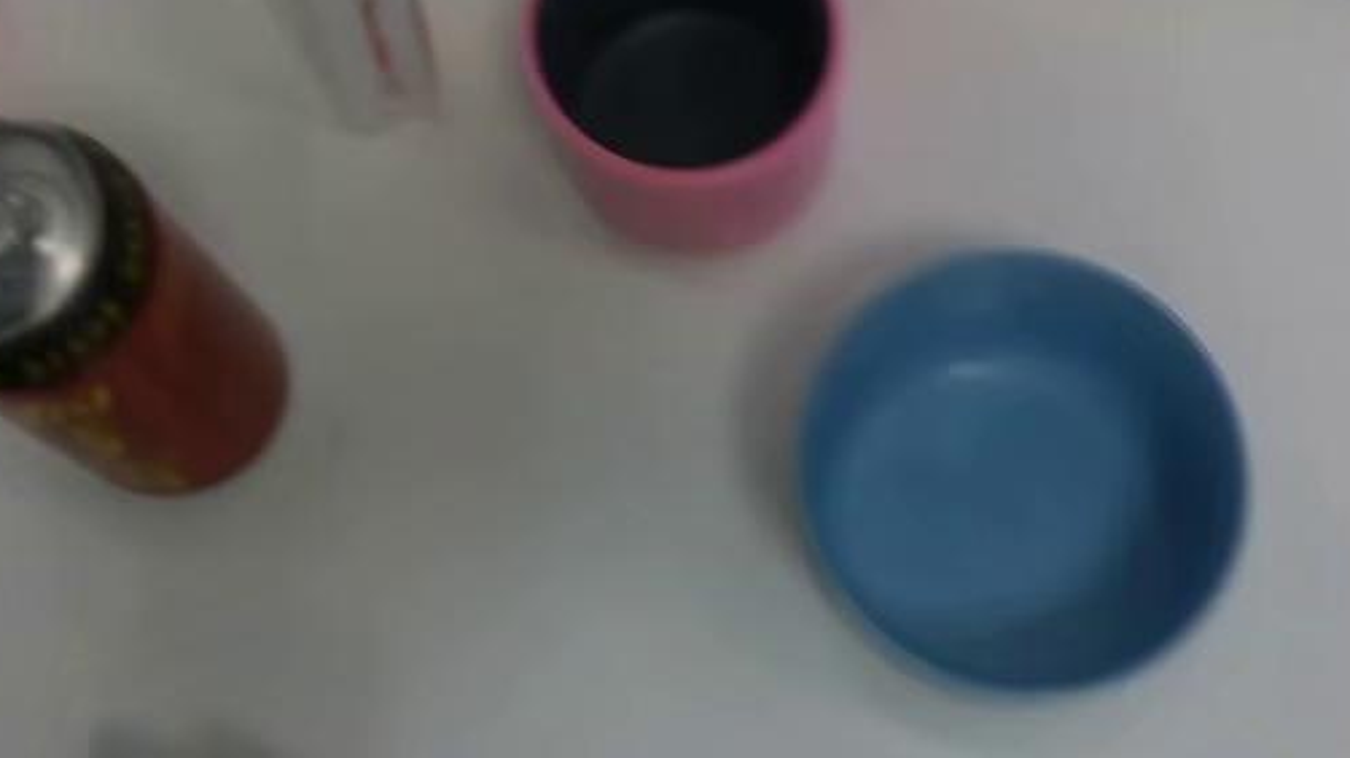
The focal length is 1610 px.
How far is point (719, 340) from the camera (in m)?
0.473
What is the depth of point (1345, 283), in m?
0.471
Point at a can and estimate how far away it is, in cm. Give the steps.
Position in the image: (73, 310)
Opposite edges: (12, 418), (149, 193)
Size in the image = sqrt((149 - 12)^2 + (418 - 193)^2) = 263 px
Real size: about 6.2 cm
Depth = focal length * real size / size in the image = 1610 * 6.2 / 263 = 38.0 cm
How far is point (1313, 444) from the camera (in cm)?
46.1
